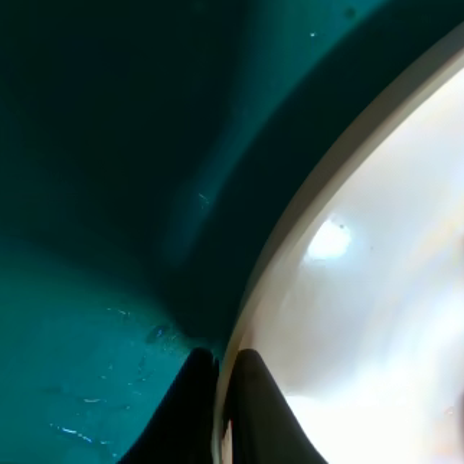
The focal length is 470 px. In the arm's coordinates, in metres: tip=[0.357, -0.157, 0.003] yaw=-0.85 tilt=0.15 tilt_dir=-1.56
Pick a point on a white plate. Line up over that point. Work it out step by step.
White plate: at (395, 291)
Going straight down, the gripper lands at: (216, 340)
Error right in the image ≈ 0.039 m
Error up in the image ≈ 0.011 m
Image right, in the arm's axes = (cos(yaw), sin(yaw)) = (cos(-0.85), sin(-0.85)) = (0.660, -0.751)
Image up, in the arm's axes = (-sin(yaw), cos(yaw)) = (0.751, 0.660)
Move = error right × image right + error up × image up = 0.039 × (0.660, -0.751) + 0.011 × (0.751, 0.660) = (0.034, -0.022) m
Goal = tip + move = (0.357, -0.157) + (0.034, -0.022) = (0.391, -0.179) m
Length of the move = √(0.034² + (-0.022)²) = 0.040 m
Lined up to begin with (within 0.02 m)? 0.040 ≥ 0.02, so no
